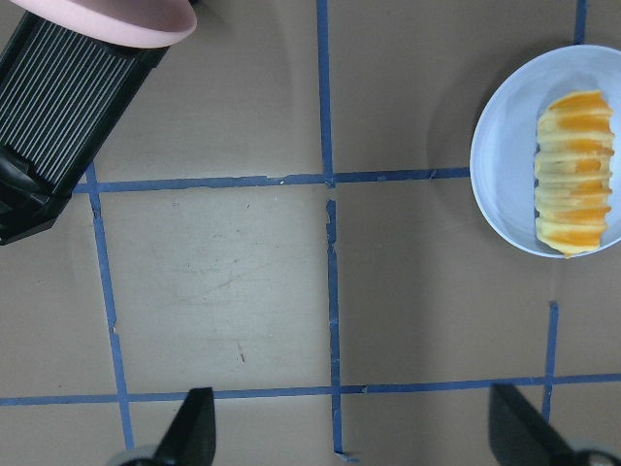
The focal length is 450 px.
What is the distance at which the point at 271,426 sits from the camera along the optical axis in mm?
514

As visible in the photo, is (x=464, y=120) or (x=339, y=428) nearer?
(x=464, y=120)

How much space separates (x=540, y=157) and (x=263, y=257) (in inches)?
11.40

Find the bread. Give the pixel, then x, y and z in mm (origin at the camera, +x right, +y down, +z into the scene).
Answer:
[575, 171], at (238, -57, 407)

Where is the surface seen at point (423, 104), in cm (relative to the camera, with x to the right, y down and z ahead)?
(10.7, -12.7, 43.7)

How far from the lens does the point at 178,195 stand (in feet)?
1.49

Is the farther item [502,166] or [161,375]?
[161,375]

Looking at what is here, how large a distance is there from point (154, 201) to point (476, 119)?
0.33m

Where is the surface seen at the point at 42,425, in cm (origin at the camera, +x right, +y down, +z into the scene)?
(-30.9, 21.8, 51.2)

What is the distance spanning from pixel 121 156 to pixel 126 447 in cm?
33.1

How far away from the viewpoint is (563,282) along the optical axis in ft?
1.57

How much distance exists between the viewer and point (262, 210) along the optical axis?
459 millimetres

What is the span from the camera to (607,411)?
1.681 ft

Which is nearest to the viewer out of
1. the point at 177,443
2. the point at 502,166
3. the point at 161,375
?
the point at 177,443

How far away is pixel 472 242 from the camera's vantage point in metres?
0.47

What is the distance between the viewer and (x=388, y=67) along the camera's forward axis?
429 millimetres

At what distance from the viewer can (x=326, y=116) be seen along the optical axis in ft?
1.44

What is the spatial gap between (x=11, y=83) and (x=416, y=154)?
0.39 m
